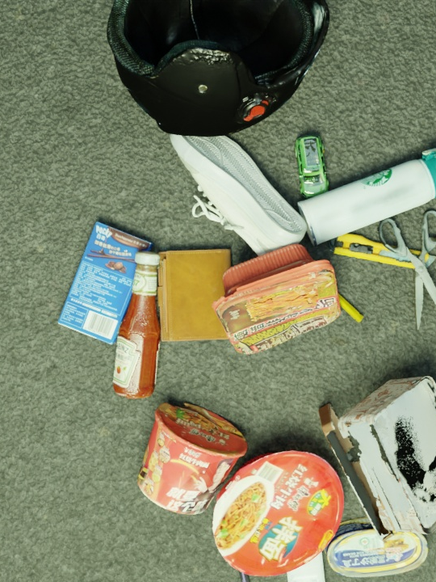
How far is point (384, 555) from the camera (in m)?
1.058
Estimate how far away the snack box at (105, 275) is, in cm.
106.4
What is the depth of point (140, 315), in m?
1.015
